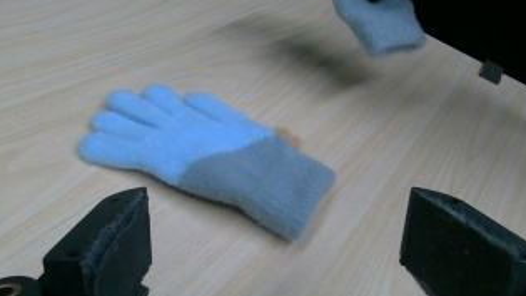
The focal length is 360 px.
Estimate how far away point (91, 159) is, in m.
0.182
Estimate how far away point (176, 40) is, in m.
0.280
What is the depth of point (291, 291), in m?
0.160
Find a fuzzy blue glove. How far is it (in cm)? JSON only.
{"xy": [171, 136], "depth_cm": 19.6}
